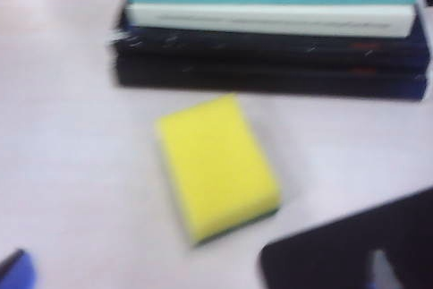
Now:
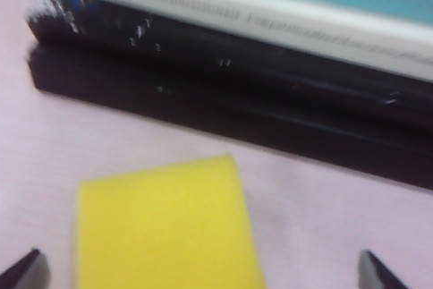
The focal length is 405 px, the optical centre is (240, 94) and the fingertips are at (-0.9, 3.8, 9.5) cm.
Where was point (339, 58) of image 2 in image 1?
[279, 32]
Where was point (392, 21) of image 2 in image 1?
[303, 6]
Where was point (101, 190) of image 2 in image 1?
[171, 118]
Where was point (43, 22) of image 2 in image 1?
[120, 43]
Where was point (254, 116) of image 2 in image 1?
[241, 74]
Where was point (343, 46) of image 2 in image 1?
[280, 25]
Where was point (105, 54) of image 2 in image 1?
[155, 55]
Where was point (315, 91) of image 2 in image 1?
[270, 53]
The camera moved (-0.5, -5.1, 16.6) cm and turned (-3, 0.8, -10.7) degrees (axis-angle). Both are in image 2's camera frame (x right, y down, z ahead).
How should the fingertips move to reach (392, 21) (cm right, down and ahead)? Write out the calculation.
Same point in image 1: (303, 6)
Lens distortion: small
With the camera's turn undone = (303, 6) rotated by (3, -0.8, 10.7) degrees = (315, -3)
Shift in x = 315 - 392 = -77 px
Pixels from centre = 315 - 240 = 75 px
Depth = (focal length · move right - pixels from centre · move ahead) / shift = (405 · (-0.5) - 75 · 16.6) / (-77) = (-202.5 - 1245) / (-77) = -1447.5 / (-77) = 18.8 cm
Right of the camera = (x - centre x) · depth / focal length = (392 - 240) · 18.8 / 405 = 7.1 cm
Down from the camera = (y - centre y) · depth / focal length = (21 - 94) · 18.8 / 405 = -3.4 cm
From the fingertips = (right, down, depth) - fingertips = (7.1, -3.4, 18.8) - (-0.9, 3.8, 9.5) = (8.0, -7.2, 9.3) cm
Between the fingers? no
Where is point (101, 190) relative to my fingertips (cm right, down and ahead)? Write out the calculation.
Same point in image 1: (171, 118)
Lens distortion: small
With the camera's turn undone = (171, 118) rotated by (3, -0.8, 10.7) degrees = (164, 83)
Shift in y = 83 - 190 = -107 px
Pixels from centre = 83 - 94 = -11 px
Depth = (focal length · move down - pixels from centre · move ahead) / shift = (405 · (-5.1) - (-11) · 16.6) / (-107) = (-2065.5 - (-182.6)) / (-107) = -1882.9 / (-107) = 17.6 cm
Right of the camera = (x - centre x) · depth / focal length = (101 - 240) · 17.6 / 405 = -6.0 cm
Down from the camera = (y - centre y) · depth / focal length = (190 - 94) · 17.6 / 405 = 4.2 cm
From the fingertips = (right, down, depth) - fingertips = (-6.0, 4.2, 17.6) - (-0.9, 3.8, 9.5) = (-5.1, 0.4, 8.1) cm
Between the fingers? no
